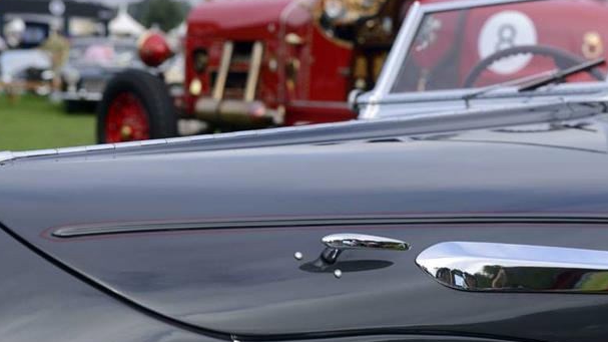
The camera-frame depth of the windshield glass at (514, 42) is 4.088 metres.
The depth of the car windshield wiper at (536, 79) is 3.492 metres.
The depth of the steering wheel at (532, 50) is 3.870 metres.
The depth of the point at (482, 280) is 2.497 metres.
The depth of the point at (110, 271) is 2.438 metres.
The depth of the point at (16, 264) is 2.438 metres.
